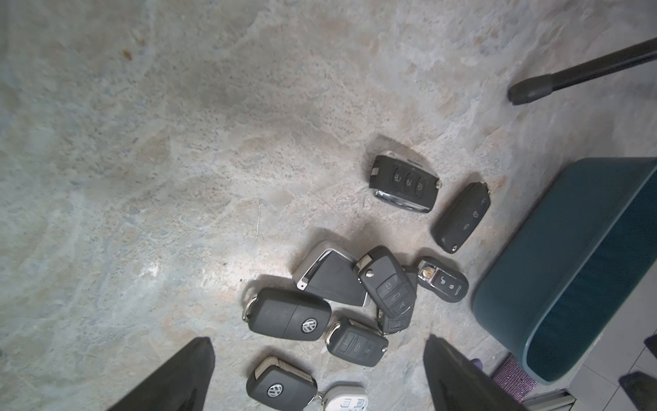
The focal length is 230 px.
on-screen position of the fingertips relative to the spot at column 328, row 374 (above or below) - Above.
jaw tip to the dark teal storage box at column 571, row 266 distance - 26.0 centimeters.
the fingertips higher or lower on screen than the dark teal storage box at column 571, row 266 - Lower.
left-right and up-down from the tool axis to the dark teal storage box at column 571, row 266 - Right by 23.2 centimeters; down by 4.6 centimeters.
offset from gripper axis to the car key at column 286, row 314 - Left by 2.5 centimeters; down by 4.9 centimeters.
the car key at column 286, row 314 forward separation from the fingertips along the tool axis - 5.8 centimeters.
